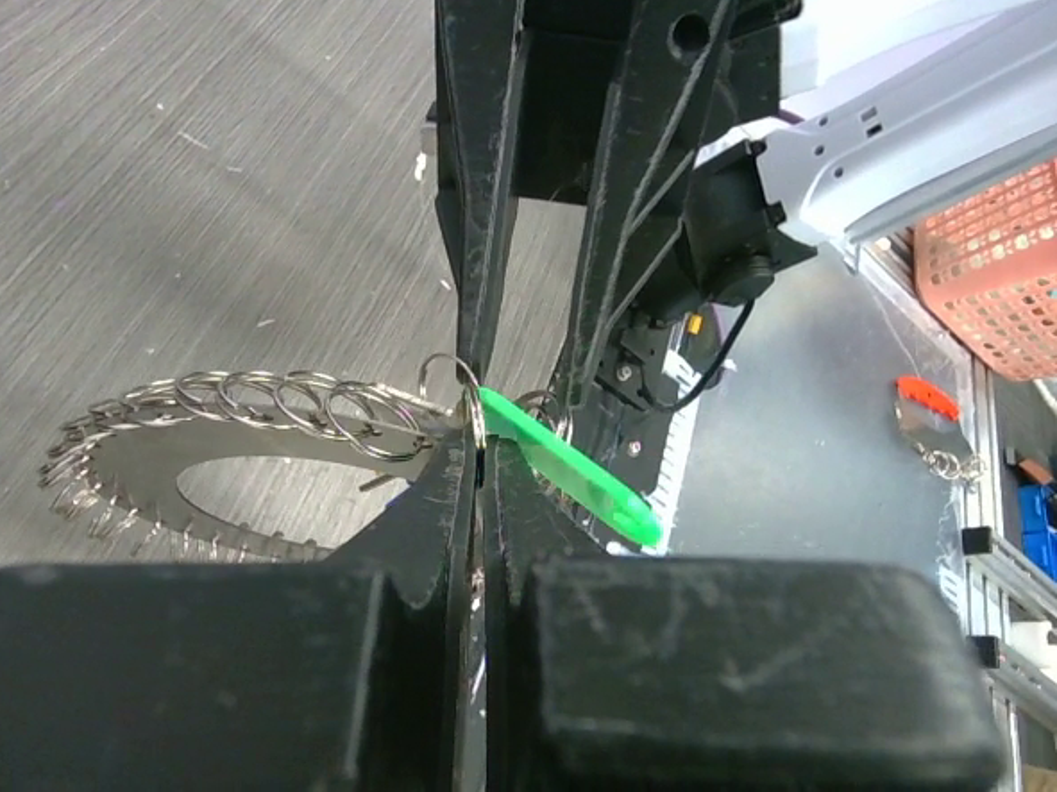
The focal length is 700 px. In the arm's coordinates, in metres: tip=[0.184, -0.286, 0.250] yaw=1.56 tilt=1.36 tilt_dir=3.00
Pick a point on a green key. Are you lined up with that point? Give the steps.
Green key: pixel (549, 456)
Spot straight below the gripper: (224, 579)
Offset right in the picture ≈ 0.016 m
Offset up in the picture ≈ -0.001 m
Picture right, in the arm's axes = (cos(yaw), sin(yaw)) = (cos(1.56), sin(1.56)) = (0.011, 1.000)
Picture up, in the arm's axes = (-sin(yaw), cos(yaw)) = (-1.000, 0.011)
Move = offset right × picture right + offset up × picture up = 0.016 × (0.011, 1.000) + (-0.001) × (-1.000, 0.011) = (0.001, 0.016) m
Goal = tip + move = (0.184, -0.286) + (0.001, 0.016) = (0.185, -0.270) m
Distance to move = √(0.001² + 0.016²) = 0.016 m
Lined up (within 0.02 m)? 0.016 < 0.02, so yes
